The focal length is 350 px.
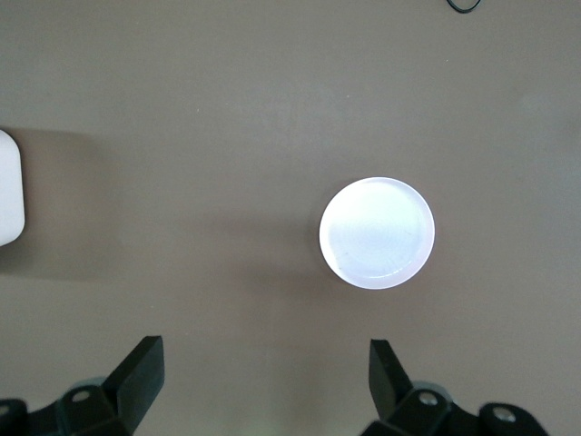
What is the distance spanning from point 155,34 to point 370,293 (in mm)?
549

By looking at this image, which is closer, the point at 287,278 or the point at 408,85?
the point at 408,85

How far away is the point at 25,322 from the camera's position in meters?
0.643

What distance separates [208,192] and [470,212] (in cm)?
43.4

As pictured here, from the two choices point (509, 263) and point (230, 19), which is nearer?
point (230, 19)

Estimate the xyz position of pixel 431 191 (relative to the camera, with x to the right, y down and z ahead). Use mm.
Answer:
(226, -46, 571)

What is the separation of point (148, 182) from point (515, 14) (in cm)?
63.0

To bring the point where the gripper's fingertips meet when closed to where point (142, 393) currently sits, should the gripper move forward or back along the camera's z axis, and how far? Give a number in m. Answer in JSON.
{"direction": "back", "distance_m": 0.034}

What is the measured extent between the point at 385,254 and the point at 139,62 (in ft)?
1.661

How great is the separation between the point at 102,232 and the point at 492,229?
66.2 centimetres

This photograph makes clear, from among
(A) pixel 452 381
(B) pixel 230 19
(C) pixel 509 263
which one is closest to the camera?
(B) pixel 230 19

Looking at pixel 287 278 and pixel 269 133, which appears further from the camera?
pixel 287 278

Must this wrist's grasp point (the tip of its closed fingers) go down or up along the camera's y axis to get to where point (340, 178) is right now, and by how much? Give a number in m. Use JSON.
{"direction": "up", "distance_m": 0.127}

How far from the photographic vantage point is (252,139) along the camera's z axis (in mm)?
570

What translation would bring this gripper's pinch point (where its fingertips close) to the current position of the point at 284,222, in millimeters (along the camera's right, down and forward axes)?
(-3, -56, 426)

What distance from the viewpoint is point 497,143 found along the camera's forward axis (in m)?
0.553

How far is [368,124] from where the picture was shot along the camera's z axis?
0.558 m

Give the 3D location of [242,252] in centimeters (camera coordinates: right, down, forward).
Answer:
(-8.6, 5.7, 60.2)

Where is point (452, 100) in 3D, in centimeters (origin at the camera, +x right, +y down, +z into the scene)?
(25.0, -18.7, 54.6)

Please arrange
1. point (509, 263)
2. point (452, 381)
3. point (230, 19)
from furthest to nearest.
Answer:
point (452, 381)
point (509, 263)
point (230, 19)

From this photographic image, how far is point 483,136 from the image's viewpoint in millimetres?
553

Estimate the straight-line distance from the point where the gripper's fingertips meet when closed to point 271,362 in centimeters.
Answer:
51.1

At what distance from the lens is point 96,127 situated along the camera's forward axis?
579mm

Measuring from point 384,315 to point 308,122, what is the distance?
353 millimetres

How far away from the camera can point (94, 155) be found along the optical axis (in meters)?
0.587

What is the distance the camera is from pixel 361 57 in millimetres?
542

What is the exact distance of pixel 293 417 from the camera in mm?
649
